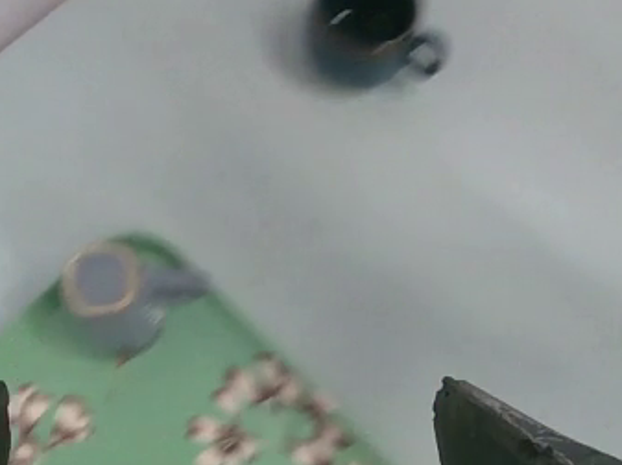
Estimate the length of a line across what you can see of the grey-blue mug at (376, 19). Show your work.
True size ≈ 7.9 cm
Endpoints: (311, 29), (421, 13)
Size in the image = √((421 - 311)² + (29 - 13)²) = 111 px
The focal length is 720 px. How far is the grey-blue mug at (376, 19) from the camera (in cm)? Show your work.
Depth = focal length × true size / size in the image = 720 × 7.9 / 111 = 51.2 cm
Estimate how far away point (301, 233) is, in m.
0.536
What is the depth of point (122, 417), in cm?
50.2
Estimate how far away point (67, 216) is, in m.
0.538
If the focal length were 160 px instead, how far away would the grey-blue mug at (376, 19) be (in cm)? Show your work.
Depth = focal length × true size / size in the image = 160 × 7.9 / 111 = 11.4 cm
